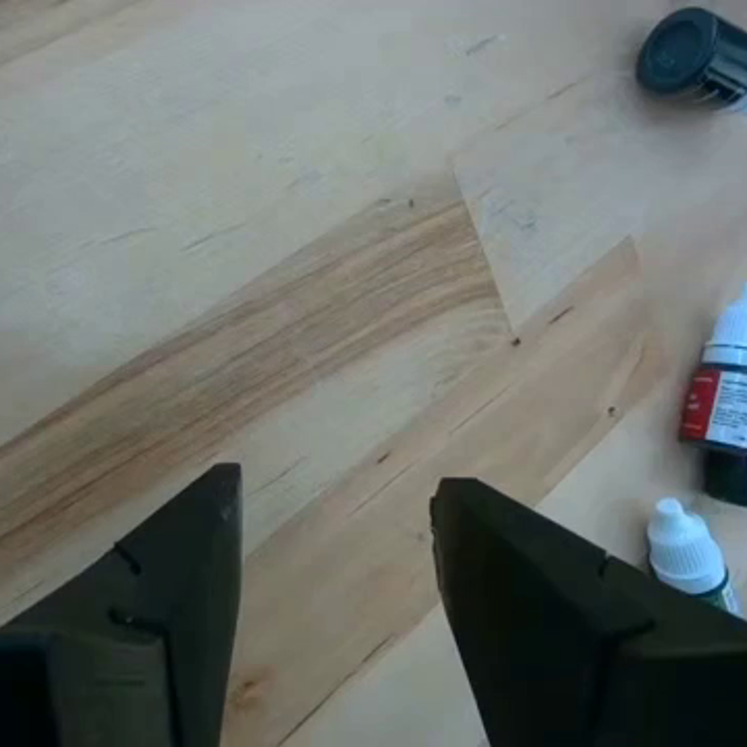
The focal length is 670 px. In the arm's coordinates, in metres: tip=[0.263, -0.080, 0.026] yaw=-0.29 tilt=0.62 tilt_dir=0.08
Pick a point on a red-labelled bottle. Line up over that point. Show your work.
Red-labelled bottle: pixel (737, 391)
Where the gripper would land: (272, 467)
Offset right in the picture ~ 0.133 m
Offset up in the picture ~ 0.006 m
Picture right, in the arm's axes = (cos(yaw), sin(yaw)) = (cos(-0.29), sin(-0.29)) = (0.958, -0.286)
Picture up, in the arm's axes = (-sin(yaw), cos(yaw)) = (0.286, 0.958)
Move = offset right * picture right + offset up * picture up = 0.133 * (0.958, -0.286) + 0.006 * (0.286, 0.958) = (0.129, -0.032) m
New position = tip + move = (0.263, -0.080) + (0.129, -0.032) = (0.392, -0.112) m
Length of the move = sqrt(0.129**2 + (-0.032)**2) = 0.133 m
Lined up already (within 0.02 m)? 0.133 >= 0.02, so no
